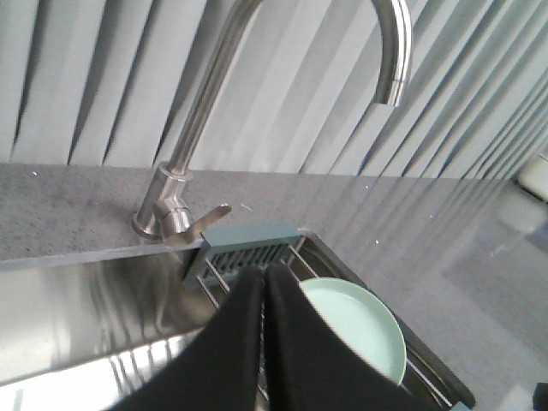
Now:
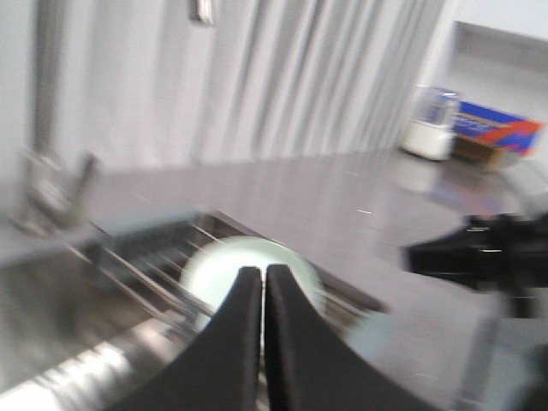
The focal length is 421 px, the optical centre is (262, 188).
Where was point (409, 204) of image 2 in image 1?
[518, 265]
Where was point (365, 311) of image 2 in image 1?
[455, 402]
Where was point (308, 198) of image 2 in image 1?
[410, 236]
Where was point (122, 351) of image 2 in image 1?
hidden
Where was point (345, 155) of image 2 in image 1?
[453, 183]
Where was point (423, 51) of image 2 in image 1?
out of view
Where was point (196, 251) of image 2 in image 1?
hidden
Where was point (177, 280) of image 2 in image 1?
hidden
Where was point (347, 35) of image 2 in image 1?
[499, 61]
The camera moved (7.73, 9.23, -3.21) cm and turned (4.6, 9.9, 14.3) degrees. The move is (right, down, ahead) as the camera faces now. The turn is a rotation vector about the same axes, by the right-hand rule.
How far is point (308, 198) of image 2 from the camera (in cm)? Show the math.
Same point in image 1: (410, 236)
Lens distortion: small
Without the rotation = (410, 236) rotated by (-4.6, -9.9, -14.3) degrees = (345, 239)
Parallax in y = 239 − 198 = 41 px
Pixels from centre = 239 − 188 = 51 px
Depth = (focal length × move down − pixels from centre × move ahead) ÷ parallax = (421 × 9.23 − 51 × (-3.21)) ÷ 41 = (3885.83 − (-163.71)) ÷ 41 = 4049.54 ÷ 41 = 98.8 cm
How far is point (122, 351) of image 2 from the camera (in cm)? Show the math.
Same point in image 1: hidden, so can't triangulate
Depth ≈ 49.7 cm
